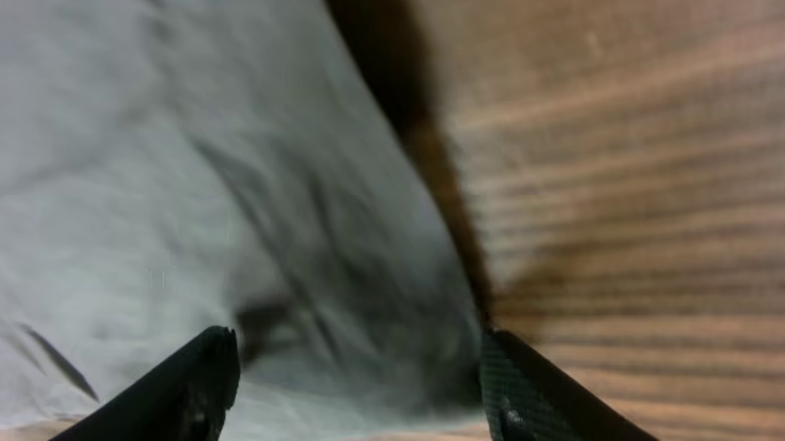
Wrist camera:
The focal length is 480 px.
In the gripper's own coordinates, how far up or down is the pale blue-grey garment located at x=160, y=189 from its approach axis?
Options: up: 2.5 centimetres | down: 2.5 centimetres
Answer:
up: 2.5 centimetres
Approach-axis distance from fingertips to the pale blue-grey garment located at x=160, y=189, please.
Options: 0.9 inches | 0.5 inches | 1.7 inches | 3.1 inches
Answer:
0.9 inches
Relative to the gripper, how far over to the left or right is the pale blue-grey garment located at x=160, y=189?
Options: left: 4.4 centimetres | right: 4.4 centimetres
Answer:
left: 4.4 centimetres
